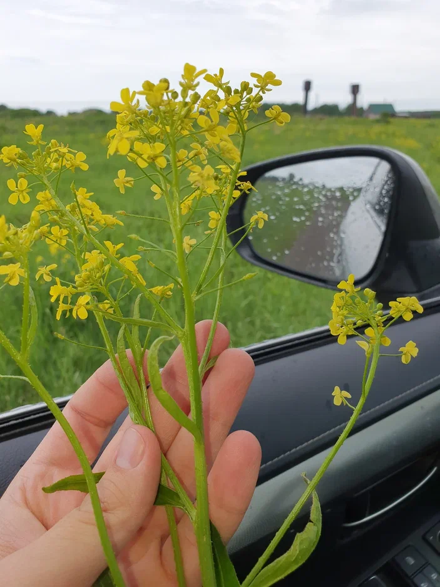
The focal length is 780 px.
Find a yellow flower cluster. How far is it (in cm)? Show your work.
Pixel: (370, 321)
Opposite edges: (335, 294), (415, 356)
Span in the image = sqrt((415 - 335)^2 + (356 - 294)^2) = 101 px
True span ≈ 4.0 cm
Distance from the camera = focal length * true span / span in the image = 780 * 4.0 / 101 = 30.9 cm
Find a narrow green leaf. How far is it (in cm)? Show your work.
Pixel: (82, 487)
Opposite edges: (42, 487), (180, 498)
Span in the image = sqrt((180 - 42)^2 + (498 - 487)^2) = 138 px
True span ≈ 5.1 cm
Distance from the camera = focal length * true span / span in the image = 780 * 5.1 / 138 = 28.8 cm
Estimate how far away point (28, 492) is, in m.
0.382
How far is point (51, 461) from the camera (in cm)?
39.5
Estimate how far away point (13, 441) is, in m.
0.422
